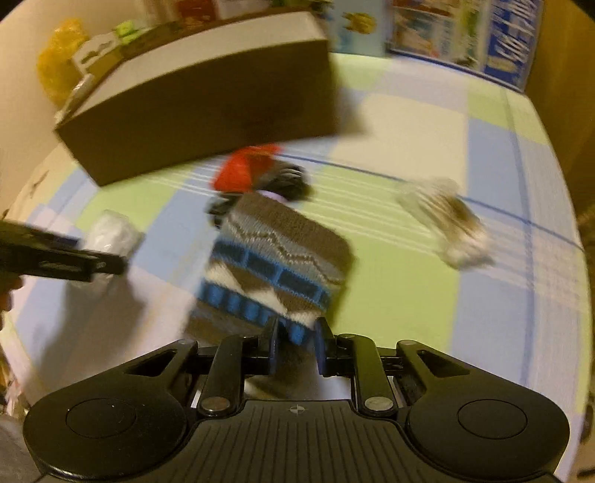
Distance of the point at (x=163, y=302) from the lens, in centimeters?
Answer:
21.2 centimetres or so.
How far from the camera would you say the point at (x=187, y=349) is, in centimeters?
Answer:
Its depth is about 8.3 centimetres.
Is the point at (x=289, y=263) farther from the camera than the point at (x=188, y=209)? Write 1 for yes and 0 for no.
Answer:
0
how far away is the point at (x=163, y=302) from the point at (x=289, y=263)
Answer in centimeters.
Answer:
It comes to 12.5 centimetres.
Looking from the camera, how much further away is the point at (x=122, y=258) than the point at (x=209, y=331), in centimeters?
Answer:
Around 4.7 centimetres deeper.
